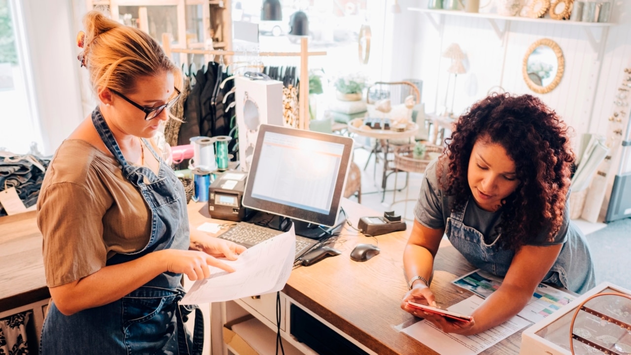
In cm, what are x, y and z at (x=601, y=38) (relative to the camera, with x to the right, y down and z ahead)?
(256, -124, 450)

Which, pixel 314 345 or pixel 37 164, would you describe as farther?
pixel 37 164

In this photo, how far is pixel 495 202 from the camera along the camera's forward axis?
58.4 inches

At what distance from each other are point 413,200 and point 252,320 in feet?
11.3

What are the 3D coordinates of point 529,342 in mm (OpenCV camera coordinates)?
(469, 362, 1100)

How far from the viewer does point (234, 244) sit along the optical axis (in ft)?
5.48

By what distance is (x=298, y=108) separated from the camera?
2.79 meters

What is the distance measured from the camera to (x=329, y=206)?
1.83m

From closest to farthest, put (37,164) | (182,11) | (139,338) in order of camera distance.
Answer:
1. (139,338)
2. (37,164)
3. (182,11)

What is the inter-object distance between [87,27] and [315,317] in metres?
1.01

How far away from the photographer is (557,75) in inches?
195

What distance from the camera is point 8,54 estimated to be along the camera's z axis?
4066 millimetres

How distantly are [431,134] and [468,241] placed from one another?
16.7 ft

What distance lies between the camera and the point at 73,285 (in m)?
1.13

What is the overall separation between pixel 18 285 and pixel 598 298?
1633 mm

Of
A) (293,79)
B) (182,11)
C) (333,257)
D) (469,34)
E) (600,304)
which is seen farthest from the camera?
(469,34)

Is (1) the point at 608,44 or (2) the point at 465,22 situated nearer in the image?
(1) the point at 608,44

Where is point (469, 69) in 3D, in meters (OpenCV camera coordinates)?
(1.84, -1.30, 6.01)

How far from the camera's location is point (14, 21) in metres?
3.99

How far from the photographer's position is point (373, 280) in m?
1.60

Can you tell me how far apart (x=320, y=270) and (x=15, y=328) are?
989 millimetres

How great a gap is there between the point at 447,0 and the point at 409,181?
220 centimetres

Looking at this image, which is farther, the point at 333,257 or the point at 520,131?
the point at 333,257
